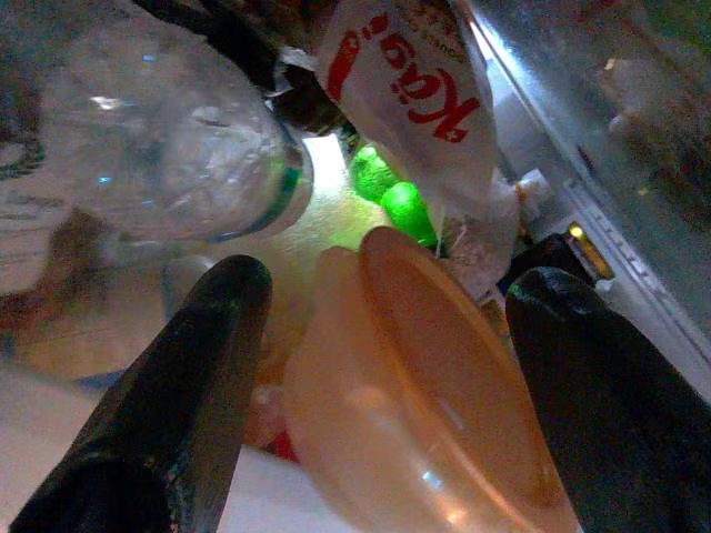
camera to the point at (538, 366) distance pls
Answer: It's 90 mm away.
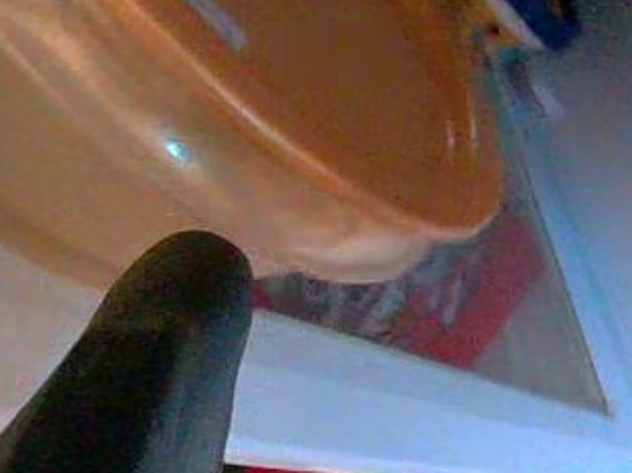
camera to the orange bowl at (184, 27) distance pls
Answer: It's 108 mm away.
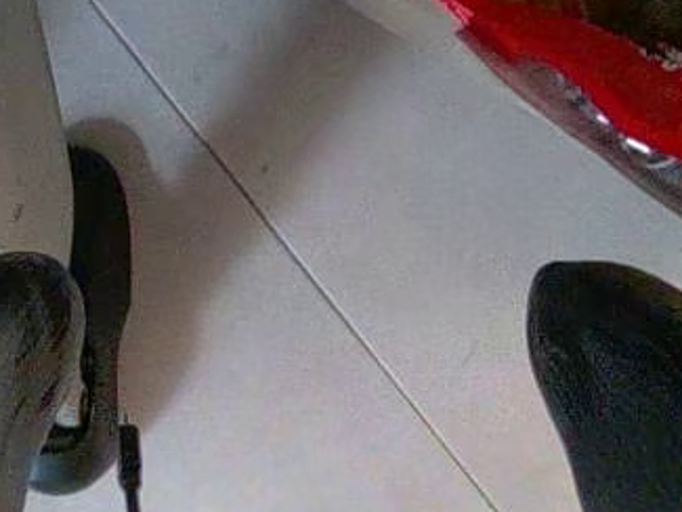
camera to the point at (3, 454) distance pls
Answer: It's 80 mm away.
